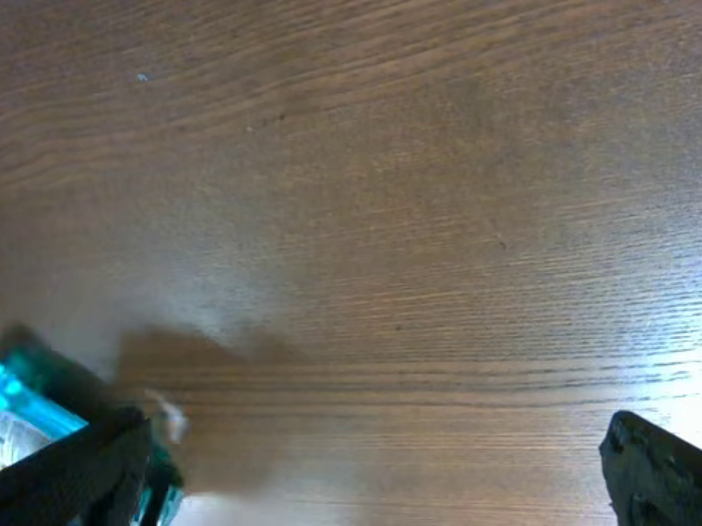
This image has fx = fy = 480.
Judging from the image, how far is the spot at pixel (230, 230) from the spot at pixel (522, 158), in inches?
About 6.1 in
What's the distance from my viewpoint to the spot at pixel (524, 310), in inches?
About 8.9 in
Give me the depth of the spot at pixel (230, 230). In inches, please.
About 10.3 in
